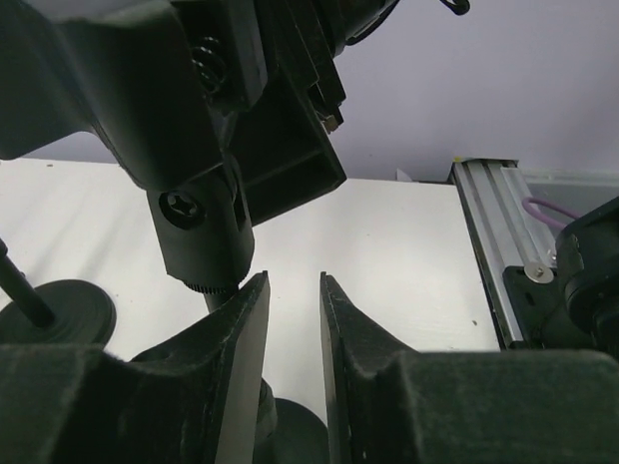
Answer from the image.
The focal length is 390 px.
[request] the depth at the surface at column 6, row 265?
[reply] 29.9 centimetres
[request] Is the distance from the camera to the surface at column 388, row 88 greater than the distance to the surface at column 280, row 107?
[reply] yes
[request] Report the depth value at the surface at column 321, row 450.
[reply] 28.8 centimetres
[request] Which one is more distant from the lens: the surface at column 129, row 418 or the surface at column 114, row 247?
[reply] the surface at column 114, row 247
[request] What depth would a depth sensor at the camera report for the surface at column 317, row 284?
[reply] 41.2 centimetres
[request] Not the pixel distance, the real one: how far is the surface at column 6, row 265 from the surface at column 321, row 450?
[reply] 27.9 centimetres
